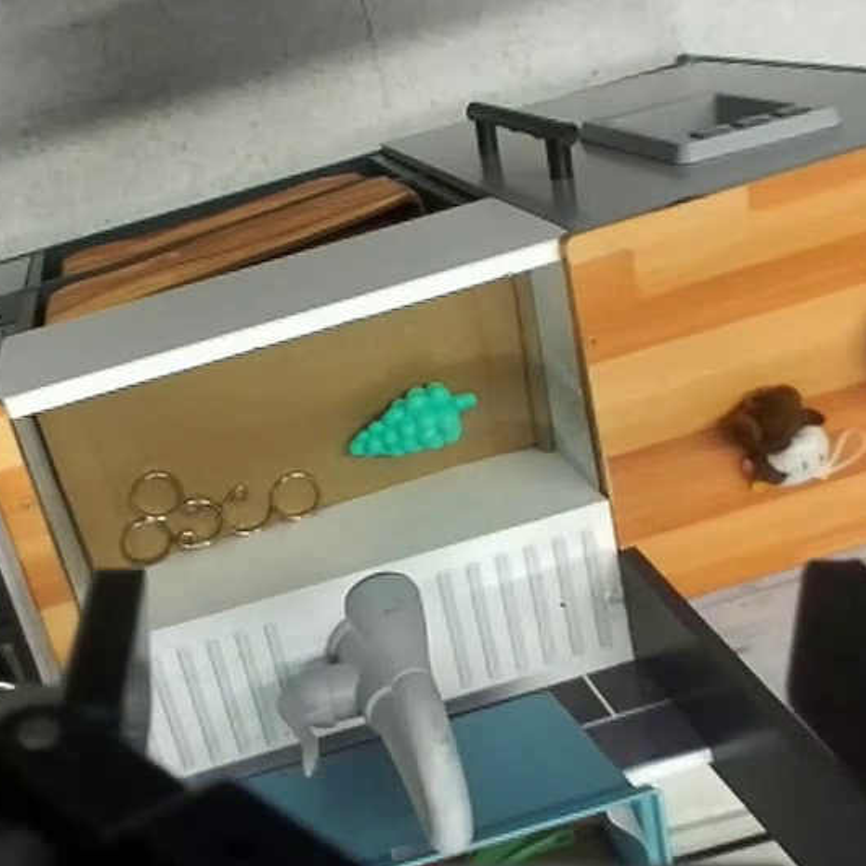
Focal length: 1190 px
The photo shows the grey faucet, relative to the brown-and-white toy, on the left.
The way the sink @ (278, 303) must go, vertically in the frame, to land at the brown-and-white toy is down.
Vertical direction of the brown-and-white toy from the grey faucet in the frame: up
